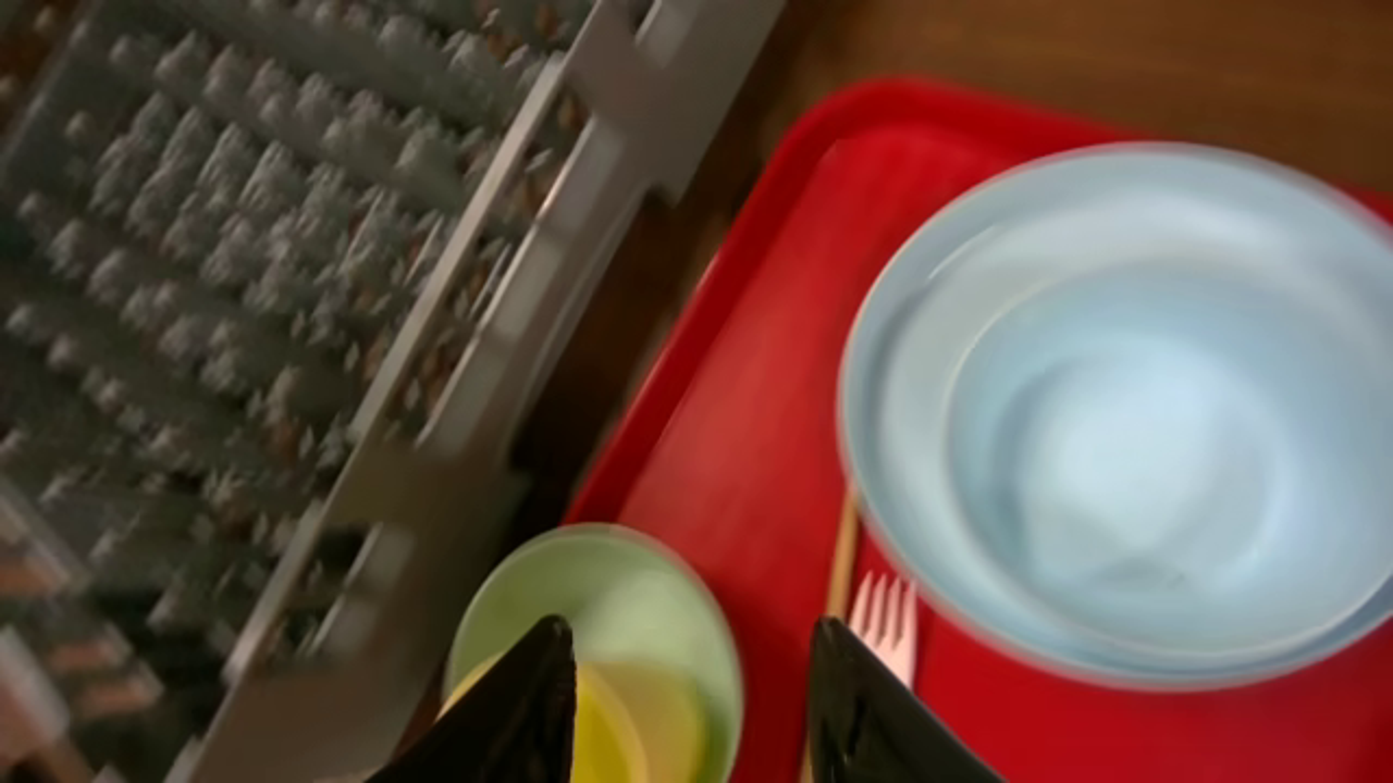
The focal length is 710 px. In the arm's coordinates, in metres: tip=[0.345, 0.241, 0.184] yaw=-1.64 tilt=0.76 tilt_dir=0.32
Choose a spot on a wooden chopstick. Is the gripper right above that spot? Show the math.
Wooden chopstick: pixel (843, 553)
Spot straight below the gripper: (858, 605)
Gap right in the picture ≈ -0.005 m
Gap up in the picture ≈ 0.020 m
Picture right, in the arm's axes = (cos(yaw), sin(yaw)) = (cos(-1.64), sin(-1.64)) = (-0.069, -0.998)
Picture up, in the arm's axes = (-sin(yaw), cos(yaw)) = (0.998, -0.069)
Move = gap right * picture right + gap up * picture up = -0.005 * (-0.069, -0.998) + 0.020 * (0.998, -0.069) = (0.020, 0.004) m
Target = tip + move = (0.345, 0.241) + (0.020, 0.004) = (0.365, 0.245) m
Length of the move = sqrt(0.020^2 + 0.004^2) = 0.02040 m
Lined up (within 0.02 m)? 0.02040 >= 0.02, so no
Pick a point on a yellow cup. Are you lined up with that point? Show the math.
Yellow cup: pixel (640, 716)
Spot straight below the gripper: (858, 605)
Gap right in the picture ≈ -0.067 m
Gap up in the picture ≈ -0.035 m
Picture right, in the arm's axes = (cos(yaw), sin(yaw)) = (cos(-1.64), sin(-1.64)) = (-0.069, -0.998)
Picture up, in the arm's axes = (-sin(yaw), cos(yaw)) = (0.998, -0.069)
Move = gap right * picture right + gap up * picture up = -0.067 * (-0.069, -0.998) + (-0.035) * (0.998, -0.069) = (-0.030, 0.069) m
Target = tip + move = (0.345, 0.241) + (-0.030, 0.069) = (0.315, 0.310) m
Length of the move = sqrt((-0.030)^2 + 0.069^2) = 0.075 m
Lined up (within 0.02 m)? 0.075 >= 0.02, so no
